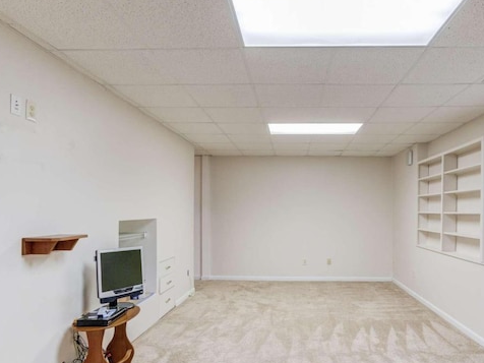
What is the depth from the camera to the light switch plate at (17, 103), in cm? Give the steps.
Edge pixels: (17, 94), (17, 115)
Physical size across the line of sight ≈ 13.3 cm
Size in the image = 115 - 94 = 21 px
Focal length ≈ 320 px
Depth = focal length × physical size / size in the image = 320 × 13.3 / 21 = 202.7 cm
